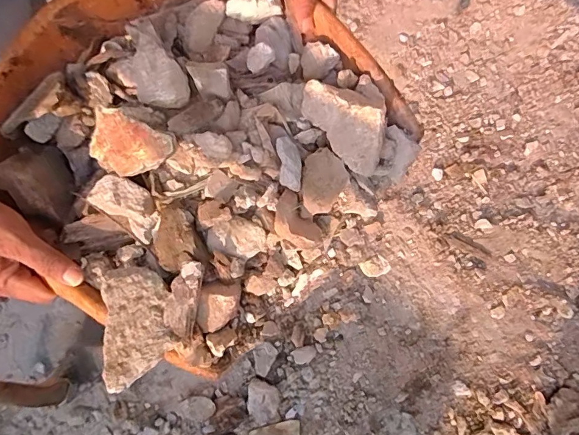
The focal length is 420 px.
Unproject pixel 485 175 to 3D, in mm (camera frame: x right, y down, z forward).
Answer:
(535, -114, 1102)

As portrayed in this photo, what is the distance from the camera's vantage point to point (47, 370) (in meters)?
1.039

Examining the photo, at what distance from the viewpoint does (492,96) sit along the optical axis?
3.821 ft

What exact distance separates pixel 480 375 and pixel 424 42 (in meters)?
0.929

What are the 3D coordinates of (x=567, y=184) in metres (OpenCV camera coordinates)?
(0.757, -0.088, 1.077)

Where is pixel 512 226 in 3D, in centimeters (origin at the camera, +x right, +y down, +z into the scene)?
(58.1, 2.5, 104.0)

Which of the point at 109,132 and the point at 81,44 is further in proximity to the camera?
the point at 81,44

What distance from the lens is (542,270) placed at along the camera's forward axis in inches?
39.84

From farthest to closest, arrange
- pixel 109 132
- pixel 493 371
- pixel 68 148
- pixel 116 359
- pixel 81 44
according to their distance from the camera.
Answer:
pixel 493 371
pixel 81 44
pixel 68 148
pixel 109 132
pixel 116 359

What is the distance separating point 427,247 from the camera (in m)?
1.071

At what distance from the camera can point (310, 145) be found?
0.455m

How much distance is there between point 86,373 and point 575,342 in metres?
1.195

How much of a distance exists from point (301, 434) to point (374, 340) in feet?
0.939

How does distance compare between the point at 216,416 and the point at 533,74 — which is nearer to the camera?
the point at 216,416

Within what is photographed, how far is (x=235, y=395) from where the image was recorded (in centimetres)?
100.0

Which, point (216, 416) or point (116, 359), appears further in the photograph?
point (216, 416)

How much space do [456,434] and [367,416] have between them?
20.7 cm

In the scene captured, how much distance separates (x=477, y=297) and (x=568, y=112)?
600 millimetres

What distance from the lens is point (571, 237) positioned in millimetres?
1032

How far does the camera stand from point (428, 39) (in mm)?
1222

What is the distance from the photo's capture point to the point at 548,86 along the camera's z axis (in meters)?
1.152

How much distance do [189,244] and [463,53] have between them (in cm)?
111.1

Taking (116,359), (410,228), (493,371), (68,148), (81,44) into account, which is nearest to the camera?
(116,359)
